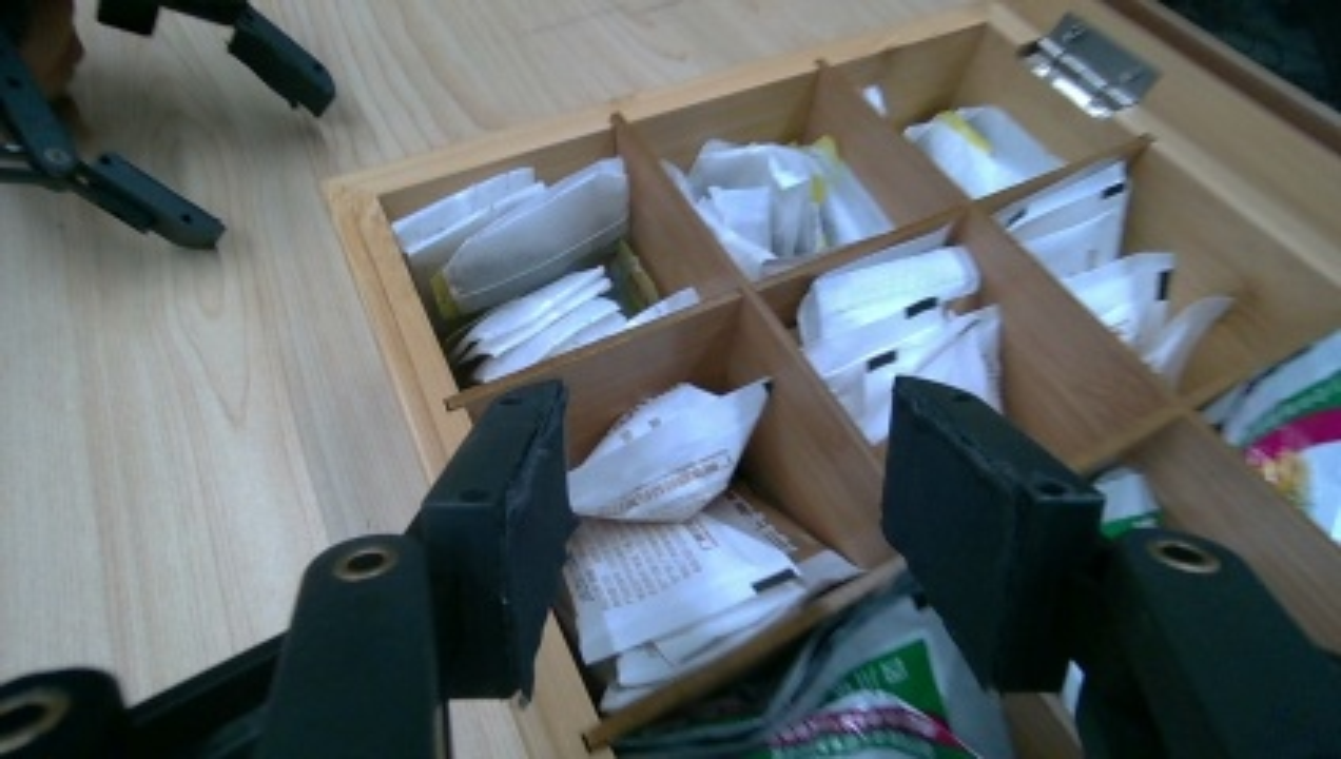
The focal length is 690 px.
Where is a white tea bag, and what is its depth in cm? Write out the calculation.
Location: (672, 453)
Edge pixels: (665, 394), (675, 520)
Span in the image = √((675 − 665)² + (520 − 394)²) = 126 px
Actual span ≈ 3.0 cm
Depth = focal length × actual span / span in the image = 690 × 3.0 / 126 = 16.4 cm
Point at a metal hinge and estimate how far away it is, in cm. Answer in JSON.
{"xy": [1089, 58], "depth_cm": 21.8}
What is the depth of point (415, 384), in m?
0.144
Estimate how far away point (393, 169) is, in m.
0.178
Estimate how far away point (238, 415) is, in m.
0.221
